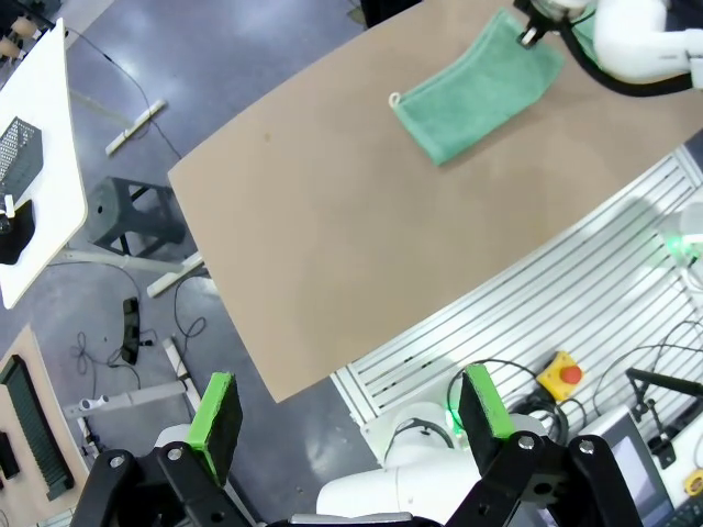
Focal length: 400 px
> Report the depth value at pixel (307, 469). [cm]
165.8
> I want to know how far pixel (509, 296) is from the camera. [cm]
80.4
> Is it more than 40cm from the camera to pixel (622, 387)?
yes
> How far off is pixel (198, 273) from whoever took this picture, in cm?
186.7
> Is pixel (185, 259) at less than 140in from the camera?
yes
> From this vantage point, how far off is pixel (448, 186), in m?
0.721
